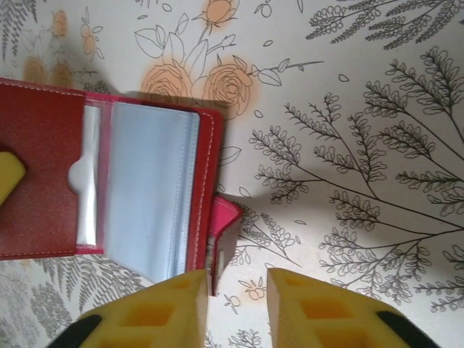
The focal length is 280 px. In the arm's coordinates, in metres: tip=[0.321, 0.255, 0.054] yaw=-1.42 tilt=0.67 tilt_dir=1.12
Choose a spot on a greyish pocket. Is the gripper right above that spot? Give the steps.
Greyish pocket: pixel (148, 196)
Where the gripper would land: (285, 246)
Error right in the picture ≈ -0.073 m
Error up in the picture ≈ 0.020 m
Picture right, in the arm's axes = (cos(yaw), sin(yaw)) = (cos(-1.42), sin(-1.42)) = (0.150, -0.989)
Picture up, in the arm's axes = (-sin(yaw), cos(yaw)) = (0.989, 0.150)
Move = error right × picture right + error up × picture up = -0.073 × (0.150, -0.989) + 0.020 × (0.989, 0.150) = (0.009, 0.075) m
Target = tip + move = (0.321, 0.255) + (0.009, 0.075) = (0.330, 0.330) m
Distance to move = √(0.009² + 0.075²) = 0.076 m
Lined up (within 0.02 m)? 0.076 ≥ 0.02, so no
